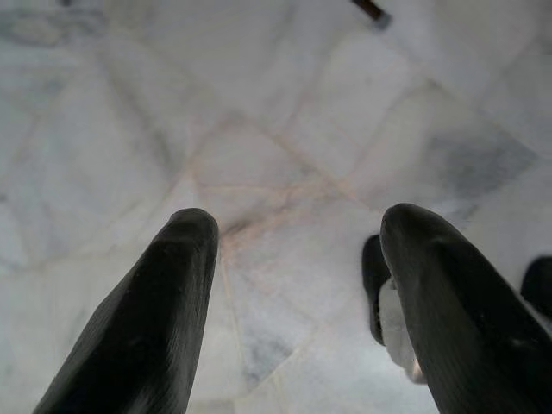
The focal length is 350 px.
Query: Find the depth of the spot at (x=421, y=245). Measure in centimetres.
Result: About 7.9 centimetres.
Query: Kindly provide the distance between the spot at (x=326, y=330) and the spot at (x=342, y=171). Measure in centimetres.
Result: About 29.2 centimetres.
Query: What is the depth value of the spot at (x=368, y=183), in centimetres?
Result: About 63.4 centimetres.
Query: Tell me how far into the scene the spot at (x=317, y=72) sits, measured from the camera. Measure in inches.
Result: About 26.4 inches.
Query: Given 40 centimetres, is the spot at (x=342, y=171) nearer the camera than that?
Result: No.
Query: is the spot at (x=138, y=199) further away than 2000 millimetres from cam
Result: No.
